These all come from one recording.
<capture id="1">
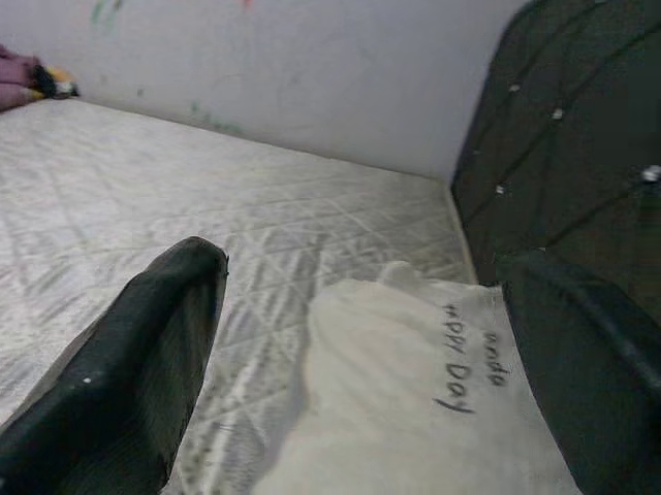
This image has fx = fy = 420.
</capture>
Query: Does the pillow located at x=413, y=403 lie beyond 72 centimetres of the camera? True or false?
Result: False
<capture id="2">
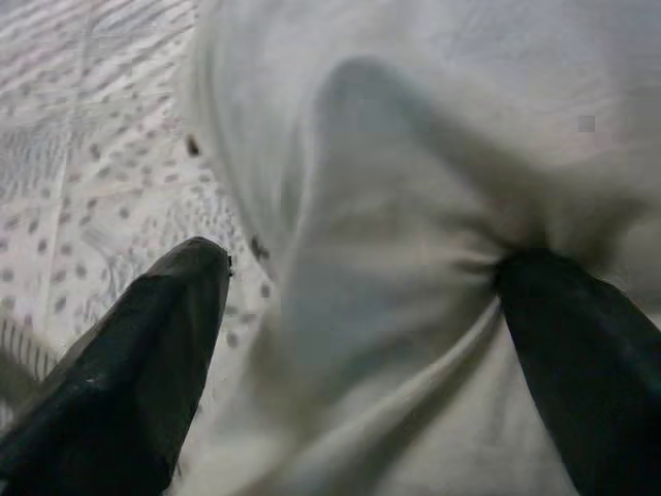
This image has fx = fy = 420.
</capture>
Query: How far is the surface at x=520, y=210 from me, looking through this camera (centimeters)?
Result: 8.6 centimetres
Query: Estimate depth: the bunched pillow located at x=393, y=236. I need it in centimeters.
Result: 9.5 centimetres
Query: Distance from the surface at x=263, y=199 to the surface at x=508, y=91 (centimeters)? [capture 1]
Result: 62.0 centimetres
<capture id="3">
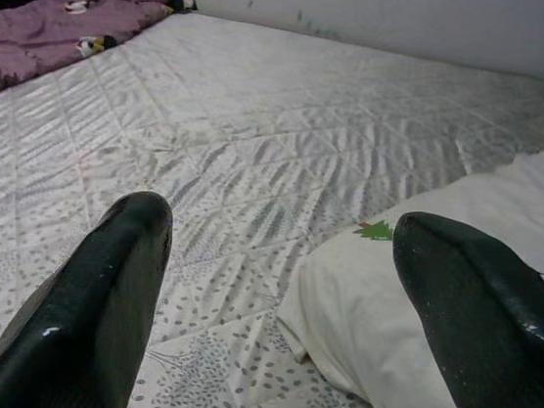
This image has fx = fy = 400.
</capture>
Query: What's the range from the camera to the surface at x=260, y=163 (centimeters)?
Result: 75.8 centimetres
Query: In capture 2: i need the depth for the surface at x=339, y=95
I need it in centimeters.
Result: 9.0 centimetres
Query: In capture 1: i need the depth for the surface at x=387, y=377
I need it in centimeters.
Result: 39.8 centimetres
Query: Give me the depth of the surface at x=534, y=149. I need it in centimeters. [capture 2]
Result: 7.8 centimetres
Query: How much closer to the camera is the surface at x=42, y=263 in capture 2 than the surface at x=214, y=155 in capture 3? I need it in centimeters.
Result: 52.5 centimetres
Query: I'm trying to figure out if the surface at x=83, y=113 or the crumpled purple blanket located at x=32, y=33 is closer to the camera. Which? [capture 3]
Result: The surface at x=83, y=113
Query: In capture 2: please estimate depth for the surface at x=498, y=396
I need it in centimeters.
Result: 9.8 centimetres
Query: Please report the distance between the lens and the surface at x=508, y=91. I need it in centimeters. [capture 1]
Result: 95.8 centimetres
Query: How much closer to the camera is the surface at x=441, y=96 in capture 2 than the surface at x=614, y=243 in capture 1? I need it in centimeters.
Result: 39.3 centimetres
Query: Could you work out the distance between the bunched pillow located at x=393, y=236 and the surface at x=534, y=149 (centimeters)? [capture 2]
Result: 3.3 centimetres
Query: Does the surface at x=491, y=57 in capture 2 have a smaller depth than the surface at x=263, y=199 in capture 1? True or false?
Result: True
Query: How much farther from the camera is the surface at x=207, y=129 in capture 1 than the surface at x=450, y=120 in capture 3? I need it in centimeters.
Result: 39.3 centimetres
